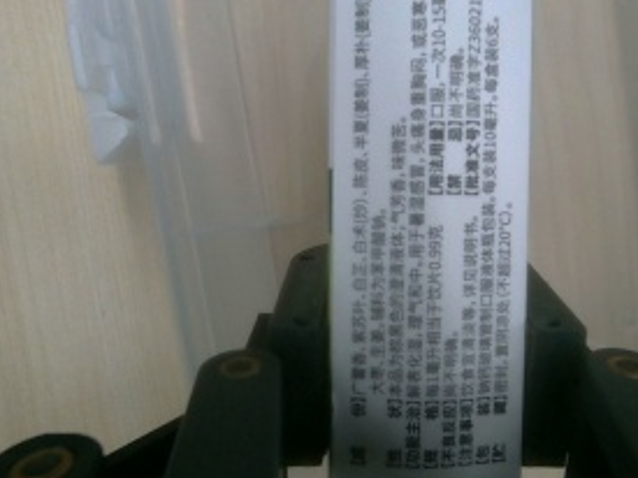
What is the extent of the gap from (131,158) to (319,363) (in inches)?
6.74

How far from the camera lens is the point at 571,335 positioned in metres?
0.073

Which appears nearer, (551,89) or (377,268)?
(377,268)

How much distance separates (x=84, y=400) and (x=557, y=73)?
24.9cm

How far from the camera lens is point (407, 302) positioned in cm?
6.9

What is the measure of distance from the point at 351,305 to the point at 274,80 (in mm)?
163

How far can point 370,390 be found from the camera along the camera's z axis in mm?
70

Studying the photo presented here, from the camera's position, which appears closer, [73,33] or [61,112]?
[73,33]

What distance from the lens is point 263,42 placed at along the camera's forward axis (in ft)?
0.696

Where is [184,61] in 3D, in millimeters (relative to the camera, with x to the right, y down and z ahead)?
(-55, -73, 214)

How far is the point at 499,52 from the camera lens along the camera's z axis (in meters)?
0.067

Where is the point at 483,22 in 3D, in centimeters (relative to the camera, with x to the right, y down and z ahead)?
(2.2, -2.9, 6.7)

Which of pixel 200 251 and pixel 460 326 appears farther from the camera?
pixel 200 251

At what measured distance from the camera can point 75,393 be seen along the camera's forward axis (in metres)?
0.228

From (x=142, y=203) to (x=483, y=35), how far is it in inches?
7.13

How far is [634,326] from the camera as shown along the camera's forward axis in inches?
8.42

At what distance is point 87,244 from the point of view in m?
0.222

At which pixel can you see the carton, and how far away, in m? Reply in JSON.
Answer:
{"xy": [430, 191], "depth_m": 0.068}
